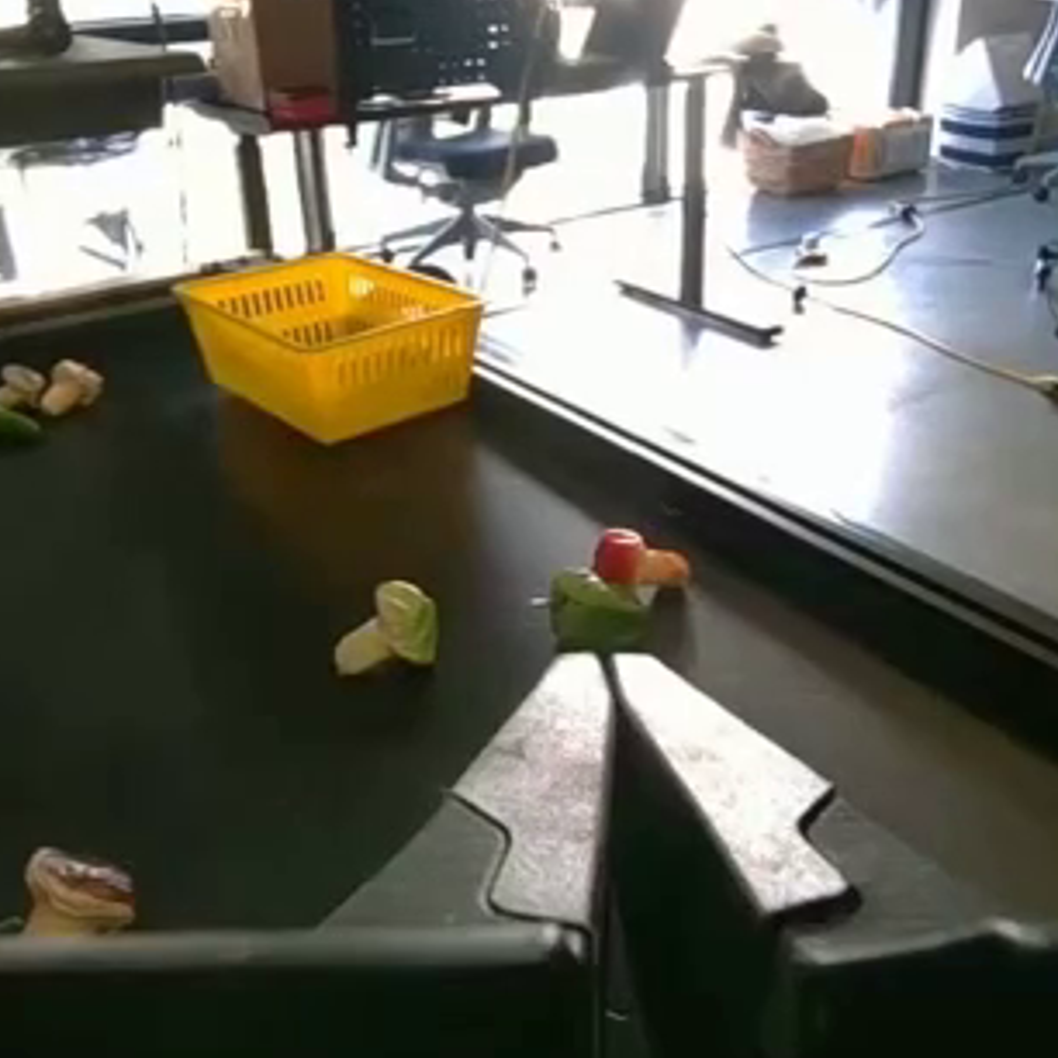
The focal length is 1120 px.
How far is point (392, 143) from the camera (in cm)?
378.4
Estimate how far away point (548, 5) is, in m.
2.601
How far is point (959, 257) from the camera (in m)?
4.028
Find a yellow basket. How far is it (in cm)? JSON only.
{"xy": [344, 375], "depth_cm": 54.4}
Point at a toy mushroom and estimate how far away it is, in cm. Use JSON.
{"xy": [84, 890], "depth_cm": 27.6}
